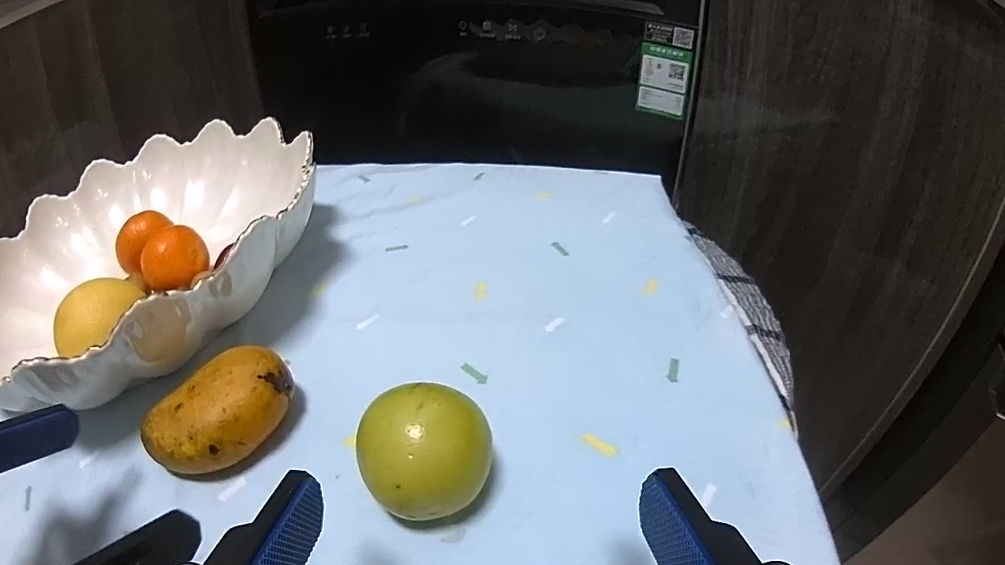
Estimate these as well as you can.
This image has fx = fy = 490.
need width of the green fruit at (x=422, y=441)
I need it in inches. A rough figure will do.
Close to 2 inches.
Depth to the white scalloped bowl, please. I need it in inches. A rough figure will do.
Estimated at 13 inches.
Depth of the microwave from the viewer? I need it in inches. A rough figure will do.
Looks like 15 inches.
